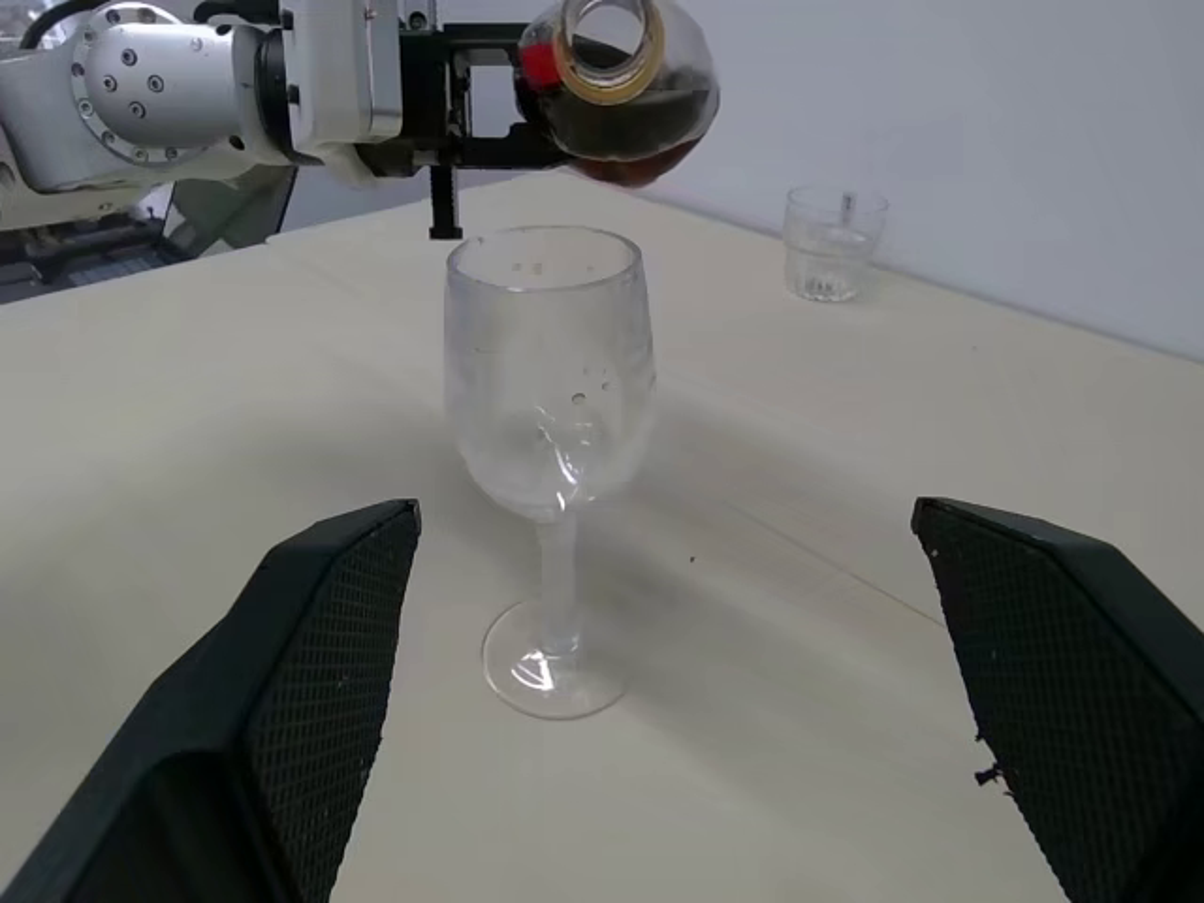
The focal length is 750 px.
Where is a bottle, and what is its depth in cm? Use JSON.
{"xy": [629, 104], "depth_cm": 23.7}
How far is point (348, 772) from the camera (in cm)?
7.7
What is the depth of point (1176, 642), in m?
0.06
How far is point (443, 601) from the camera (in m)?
0.35
